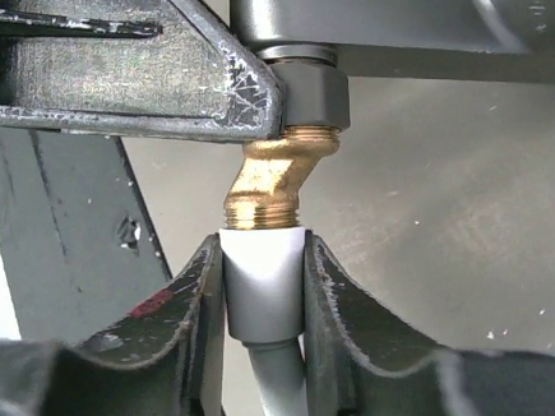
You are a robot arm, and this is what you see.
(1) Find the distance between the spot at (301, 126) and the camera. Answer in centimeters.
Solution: 11.8 centimeters
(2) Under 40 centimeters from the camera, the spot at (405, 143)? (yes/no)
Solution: Yes
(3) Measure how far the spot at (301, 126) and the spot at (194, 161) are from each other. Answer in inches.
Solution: 6.7 inches
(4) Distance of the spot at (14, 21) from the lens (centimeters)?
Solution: 11.0 centimeters
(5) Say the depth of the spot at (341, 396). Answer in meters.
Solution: 0.071 meters
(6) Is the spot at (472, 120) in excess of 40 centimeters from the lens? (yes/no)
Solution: No
